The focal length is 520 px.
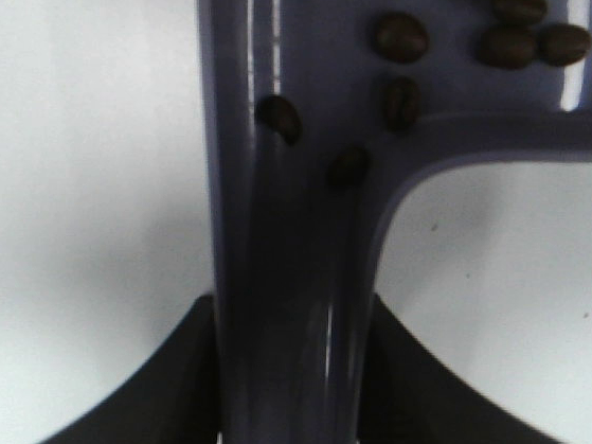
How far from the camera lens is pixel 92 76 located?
0.10m

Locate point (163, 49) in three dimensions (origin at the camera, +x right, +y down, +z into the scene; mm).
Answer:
(-26, -34, 101)

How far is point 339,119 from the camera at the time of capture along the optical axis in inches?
4.21

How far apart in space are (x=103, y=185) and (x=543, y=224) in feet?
0.33

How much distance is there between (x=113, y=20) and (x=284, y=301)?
0.07m

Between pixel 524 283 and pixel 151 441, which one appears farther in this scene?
pixel 524 283

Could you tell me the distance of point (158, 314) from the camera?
12.8 cm

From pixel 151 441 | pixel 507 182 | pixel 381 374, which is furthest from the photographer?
pixel 507 182

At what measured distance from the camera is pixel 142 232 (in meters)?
0.12

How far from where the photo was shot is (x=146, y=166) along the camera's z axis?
11.1 cm

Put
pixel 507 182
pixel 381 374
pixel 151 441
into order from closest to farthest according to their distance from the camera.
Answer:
pixel 151 441 → pixel 381 374 → pixel 507 182

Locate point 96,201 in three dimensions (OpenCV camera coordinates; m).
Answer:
(-0.044, -0.004, 0.115)

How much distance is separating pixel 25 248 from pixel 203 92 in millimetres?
55

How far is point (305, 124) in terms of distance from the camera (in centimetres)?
10.7

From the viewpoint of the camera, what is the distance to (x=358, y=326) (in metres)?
0.11

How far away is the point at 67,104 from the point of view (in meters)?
0.10

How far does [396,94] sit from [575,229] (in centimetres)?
5.5

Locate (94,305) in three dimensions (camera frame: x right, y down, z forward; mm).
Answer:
(-48, 20, 126)

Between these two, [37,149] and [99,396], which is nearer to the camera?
[37,149]

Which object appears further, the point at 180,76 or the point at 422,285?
the point at 422,285

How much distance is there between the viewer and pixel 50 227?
0.381ft

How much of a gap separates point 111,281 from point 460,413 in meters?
0.08
